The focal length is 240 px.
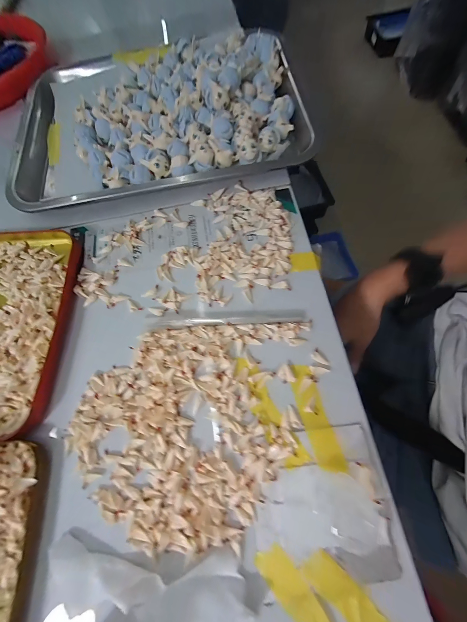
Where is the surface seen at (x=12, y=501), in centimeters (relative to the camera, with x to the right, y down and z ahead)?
(-15.6, 13.5, 17.1)

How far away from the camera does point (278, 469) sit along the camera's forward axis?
17.1cm

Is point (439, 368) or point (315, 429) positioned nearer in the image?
point (315, 429)

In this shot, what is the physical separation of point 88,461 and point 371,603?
21.6cm

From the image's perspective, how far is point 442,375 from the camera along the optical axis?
0.975 ft

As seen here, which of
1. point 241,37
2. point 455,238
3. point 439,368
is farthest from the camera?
point 241,37

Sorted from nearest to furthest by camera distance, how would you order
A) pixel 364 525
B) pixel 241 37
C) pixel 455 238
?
1. pixel 364 525
2. pixel 455 238
3. pixel 241 37

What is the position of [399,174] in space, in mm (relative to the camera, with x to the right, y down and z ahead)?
(729, -593, 1067)

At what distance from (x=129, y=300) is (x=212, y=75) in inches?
10.54

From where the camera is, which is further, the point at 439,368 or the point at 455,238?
the point at 439,368

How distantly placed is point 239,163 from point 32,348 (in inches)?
11.04

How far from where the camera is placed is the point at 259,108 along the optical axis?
11.56 inches

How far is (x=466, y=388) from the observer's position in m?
0.251

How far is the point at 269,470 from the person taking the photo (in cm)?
17.0

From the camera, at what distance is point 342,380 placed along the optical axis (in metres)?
0.194

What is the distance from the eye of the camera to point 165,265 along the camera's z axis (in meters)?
0.251

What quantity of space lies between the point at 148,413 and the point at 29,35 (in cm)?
60.5

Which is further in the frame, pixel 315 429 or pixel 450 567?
pixel 450 567

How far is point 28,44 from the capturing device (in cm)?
40.7

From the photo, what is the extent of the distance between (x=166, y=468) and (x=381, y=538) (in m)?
0.152

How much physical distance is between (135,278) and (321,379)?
20.1 cm

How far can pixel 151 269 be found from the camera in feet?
0.832

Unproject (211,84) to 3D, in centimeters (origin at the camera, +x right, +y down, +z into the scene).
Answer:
(-2.3, -24.7, 27.9)
